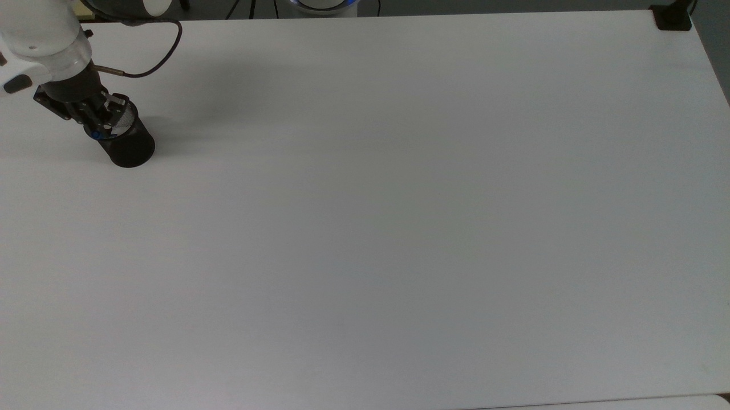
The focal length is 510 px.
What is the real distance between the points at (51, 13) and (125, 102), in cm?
19.2
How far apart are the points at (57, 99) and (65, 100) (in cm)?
1.0
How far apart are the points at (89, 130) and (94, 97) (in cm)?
10.5
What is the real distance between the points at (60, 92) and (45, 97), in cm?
9.1
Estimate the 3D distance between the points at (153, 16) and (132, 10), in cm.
2.8
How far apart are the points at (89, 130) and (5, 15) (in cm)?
28.0
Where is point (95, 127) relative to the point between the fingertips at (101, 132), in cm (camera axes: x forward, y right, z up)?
-0.5, -0.7, 0.8
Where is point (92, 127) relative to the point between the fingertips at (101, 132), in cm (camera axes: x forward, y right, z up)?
-1.3, -0.7, 0.5
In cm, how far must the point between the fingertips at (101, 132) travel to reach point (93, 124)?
1.7
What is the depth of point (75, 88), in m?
0.683
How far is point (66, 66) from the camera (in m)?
0.638
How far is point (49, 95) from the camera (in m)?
0.691
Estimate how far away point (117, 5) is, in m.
0.582
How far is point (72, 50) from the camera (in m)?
0.629
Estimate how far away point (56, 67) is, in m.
0.631
